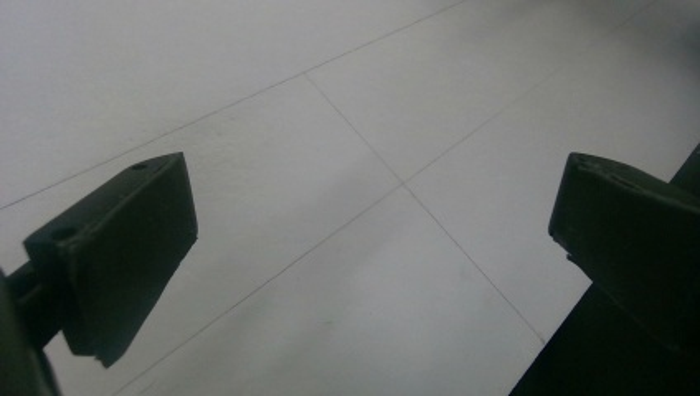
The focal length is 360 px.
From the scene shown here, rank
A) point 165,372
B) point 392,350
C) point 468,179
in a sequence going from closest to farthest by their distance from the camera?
1. point 165,372
2. point 392,350
3. point 468,179

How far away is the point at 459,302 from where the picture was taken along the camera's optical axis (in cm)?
17.8

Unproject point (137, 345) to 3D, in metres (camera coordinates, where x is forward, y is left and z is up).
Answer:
(0.141, 0.084, -0.059)

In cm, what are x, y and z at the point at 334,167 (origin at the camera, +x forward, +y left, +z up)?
(19.6, 0.9, 1.7)

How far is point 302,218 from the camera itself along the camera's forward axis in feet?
0.589

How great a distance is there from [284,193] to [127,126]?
87 mm

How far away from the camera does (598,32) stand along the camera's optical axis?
30.8 centimetres

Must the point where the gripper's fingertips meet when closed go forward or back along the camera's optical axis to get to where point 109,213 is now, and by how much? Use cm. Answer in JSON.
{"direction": "back", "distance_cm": 4.7}

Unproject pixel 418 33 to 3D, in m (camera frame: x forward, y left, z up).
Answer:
(0.258, -0.049, 0.119)

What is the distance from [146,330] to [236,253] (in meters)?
0.047

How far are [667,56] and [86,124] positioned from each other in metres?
0.443

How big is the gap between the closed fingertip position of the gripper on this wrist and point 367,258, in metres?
0.078

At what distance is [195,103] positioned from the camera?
0.195m

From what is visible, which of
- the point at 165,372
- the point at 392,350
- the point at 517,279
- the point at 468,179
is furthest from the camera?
the point at 468,179

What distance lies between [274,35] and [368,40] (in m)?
0.063

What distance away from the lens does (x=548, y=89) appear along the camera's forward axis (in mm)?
261

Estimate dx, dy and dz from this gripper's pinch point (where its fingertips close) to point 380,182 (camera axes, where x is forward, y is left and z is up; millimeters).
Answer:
(91, -12, 4)

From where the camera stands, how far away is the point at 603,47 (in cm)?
30.0

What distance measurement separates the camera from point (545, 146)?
23.7 centimetres

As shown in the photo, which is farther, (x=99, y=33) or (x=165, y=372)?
(x=99, y=33)

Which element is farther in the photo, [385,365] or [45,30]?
[45,30]

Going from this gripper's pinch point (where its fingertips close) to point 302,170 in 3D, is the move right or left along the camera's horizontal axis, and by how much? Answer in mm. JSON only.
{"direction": "left", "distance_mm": 30}

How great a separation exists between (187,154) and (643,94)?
0.338 meters

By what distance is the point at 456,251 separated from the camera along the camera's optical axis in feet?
0.623

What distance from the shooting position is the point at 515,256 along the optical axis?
19.6 centimetres

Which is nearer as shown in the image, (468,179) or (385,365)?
(385,365)

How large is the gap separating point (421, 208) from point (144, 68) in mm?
172
